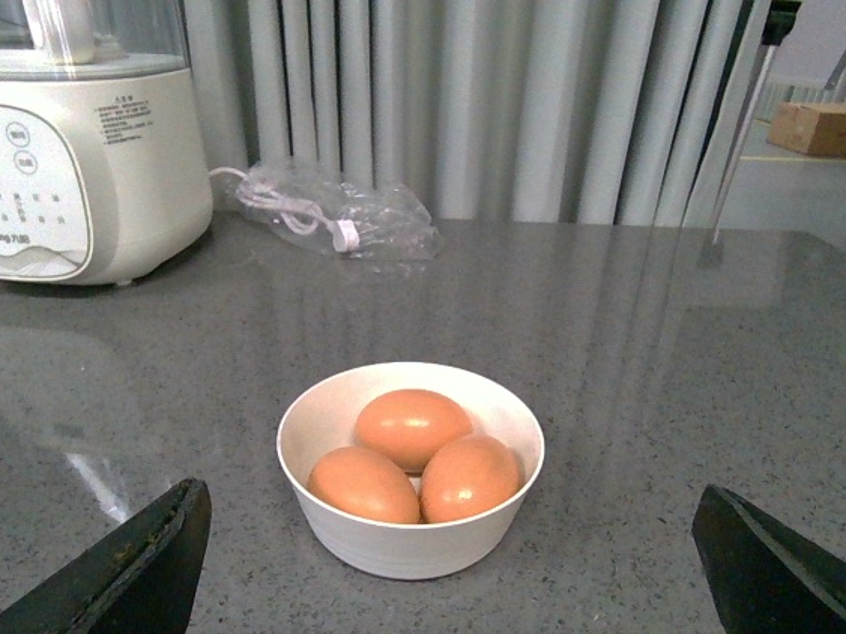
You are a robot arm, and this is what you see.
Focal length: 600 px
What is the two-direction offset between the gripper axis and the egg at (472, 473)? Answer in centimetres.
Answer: 2.4 cm right / 9.2 cm down.
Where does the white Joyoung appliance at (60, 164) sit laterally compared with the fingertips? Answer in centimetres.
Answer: 25.0 cm left.
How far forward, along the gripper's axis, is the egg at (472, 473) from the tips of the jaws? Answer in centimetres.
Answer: 11.7 cm.
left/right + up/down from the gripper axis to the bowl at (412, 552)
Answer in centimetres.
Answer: 0.1 cm left / 11.1 cm down.
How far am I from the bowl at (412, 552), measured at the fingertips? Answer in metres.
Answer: 0.145 m.
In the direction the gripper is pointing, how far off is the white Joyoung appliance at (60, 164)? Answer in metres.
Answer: 0.367 m.
